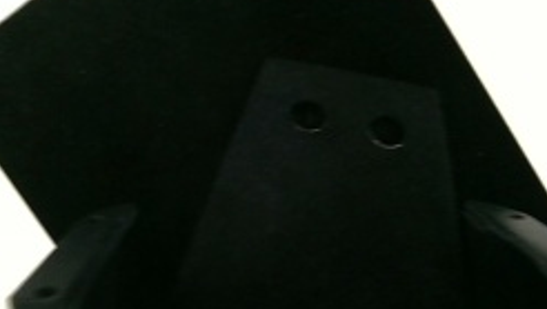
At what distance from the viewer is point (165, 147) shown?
0.10 metres

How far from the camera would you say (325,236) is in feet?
0.24

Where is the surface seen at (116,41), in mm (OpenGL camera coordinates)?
(-36, 26, -111)

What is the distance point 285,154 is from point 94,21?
6.0 centimetres

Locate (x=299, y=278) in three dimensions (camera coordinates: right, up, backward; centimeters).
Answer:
(0.4, -1.9, -7.1)

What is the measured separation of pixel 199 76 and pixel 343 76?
0.04 m

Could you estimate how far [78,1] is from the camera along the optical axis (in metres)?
0.11

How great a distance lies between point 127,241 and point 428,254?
52 mm

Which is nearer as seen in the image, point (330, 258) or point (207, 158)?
point (330, 258)

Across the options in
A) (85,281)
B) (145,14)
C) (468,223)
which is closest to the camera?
(85,281)

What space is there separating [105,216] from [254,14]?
55mm

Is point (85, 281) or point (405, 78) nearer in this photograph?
point (85, 281)

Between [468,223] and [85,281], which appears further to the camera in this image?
[468,223]

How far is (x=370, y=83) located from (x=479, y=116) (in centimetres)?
3.7

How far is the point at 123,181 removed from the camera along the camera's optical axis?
0.10 metres

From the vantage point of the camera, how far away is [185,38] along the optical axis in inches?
4.38

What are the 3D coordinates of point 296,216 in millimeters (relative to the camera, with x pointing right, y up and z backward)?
(4, -10, -76)

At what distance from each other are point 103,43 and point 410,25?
6.9cm

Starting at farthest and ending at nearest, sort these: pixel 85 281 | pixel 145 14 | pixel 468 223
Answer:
pixel 145 14 → pixel 468 223 → pixel 85 281

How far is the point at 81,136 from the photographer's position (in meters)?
0.11

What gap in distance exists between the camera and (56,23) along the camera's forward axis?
111 mm

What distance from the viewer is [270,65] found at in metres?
0.10

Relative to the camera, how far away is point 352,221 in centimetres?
7.6
